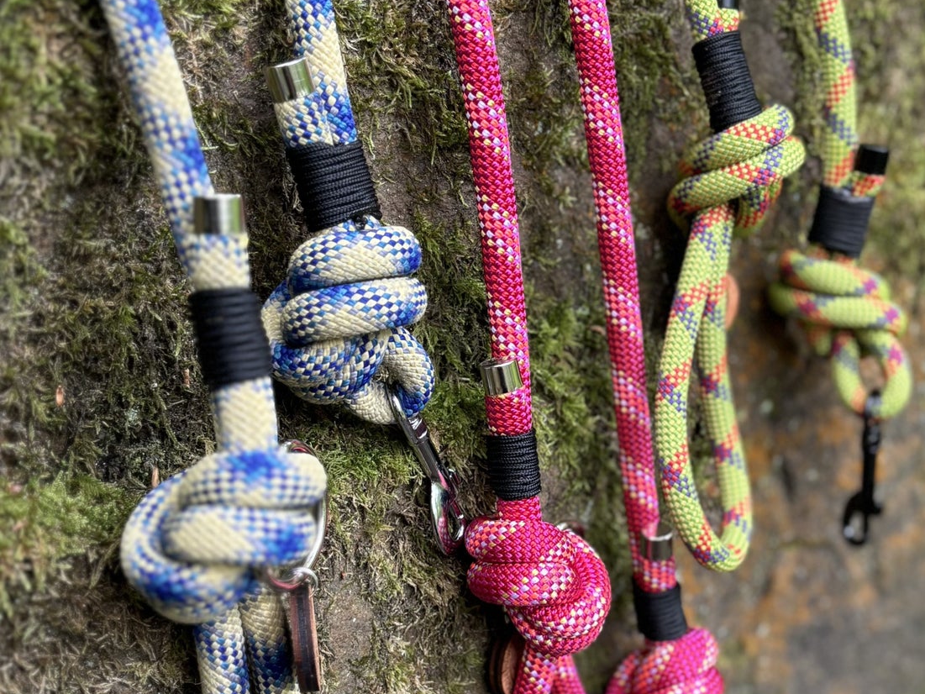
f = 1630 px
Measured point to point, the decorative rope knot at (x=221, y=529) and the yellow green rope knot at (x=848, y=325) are 22.3 centimetres apart.
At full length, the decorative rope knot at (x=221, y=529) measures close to 5.7 centimetres.
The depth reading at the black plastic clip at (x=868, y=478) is 55.6 centimetres.
